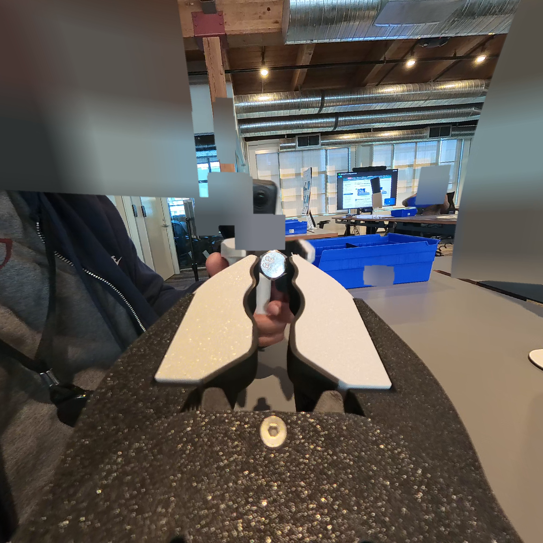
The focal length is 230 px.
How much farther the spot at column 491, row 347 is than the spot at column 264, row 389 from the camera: 4.1 cm.
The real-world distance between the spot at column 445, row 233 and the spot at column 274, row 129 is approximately 415.4 cm.
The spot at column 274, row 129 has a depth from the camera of 491.8 cm.
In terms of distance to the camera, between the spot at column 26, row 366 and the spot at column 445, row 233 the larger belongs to the spot at column 445, row 233.
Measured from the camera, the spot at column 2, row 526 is 14.9 cm away.
